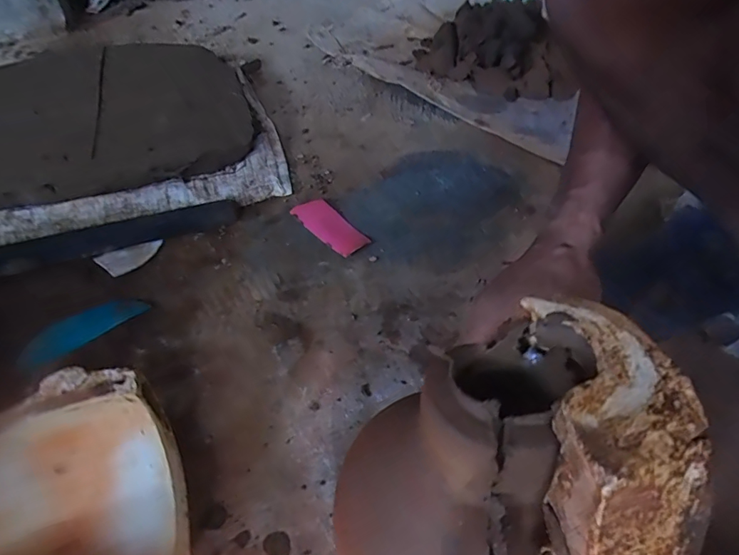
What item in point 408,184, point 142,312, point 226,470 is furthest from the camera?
point 408,184

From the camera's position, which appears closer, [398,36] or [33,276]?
[33,276]

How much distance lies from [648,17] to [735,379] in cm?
40.9

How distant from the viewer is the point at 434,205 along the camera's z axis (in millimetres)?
601

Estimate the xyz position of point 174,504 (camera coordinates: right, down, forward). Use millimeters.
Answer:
(-135, 156, 323)

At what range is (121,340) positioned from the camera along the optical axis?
1.473 feet

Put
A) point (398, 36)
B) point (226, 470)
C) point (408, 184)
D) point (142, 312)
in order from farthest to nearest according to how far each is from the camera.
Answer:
point (398, 36) > point (408, 184) > point (142, 312) > point (226, 470)

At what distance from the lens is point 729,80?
21.4 cm

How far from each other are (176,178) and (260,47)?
44.9 centimetres

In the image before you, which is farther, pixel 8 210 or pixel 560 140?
pixel 560 140

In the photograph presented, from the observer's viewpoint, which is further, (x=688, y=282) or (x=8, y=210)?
(x=8, y=210)

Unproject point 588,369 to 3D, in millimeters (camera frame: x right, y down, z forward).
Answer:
(88, 36, 190)

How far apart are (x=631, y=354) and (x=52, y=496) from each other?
376 mm

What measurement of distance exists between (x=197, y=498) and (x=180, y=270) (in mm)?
242

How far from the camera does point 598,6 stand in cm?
19.0

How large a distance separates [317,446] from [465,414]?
0.777 feet

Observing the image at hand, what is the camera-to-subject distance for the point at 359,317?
47.4cm

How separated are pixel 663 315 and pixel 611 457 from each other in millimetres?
325

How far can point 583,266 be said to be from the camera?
34.4 cm

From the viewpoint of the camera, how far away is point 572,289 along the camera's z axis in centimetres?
33.8

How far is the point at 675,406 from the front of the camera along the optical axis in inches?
6.46

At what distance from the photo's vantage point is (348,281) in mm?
506

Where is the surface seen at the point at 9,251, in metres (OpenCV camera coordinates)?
(-0.389, -0.028, 0.493)
